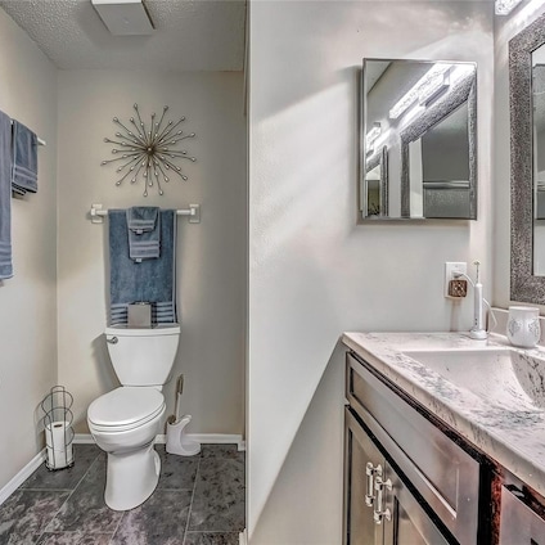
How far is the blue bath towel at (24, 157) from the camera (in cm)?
185.3
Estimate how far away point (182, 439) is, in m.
2.186
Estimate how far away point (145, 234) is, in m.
2.166
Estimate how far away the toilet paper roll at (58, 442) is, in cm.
202.0
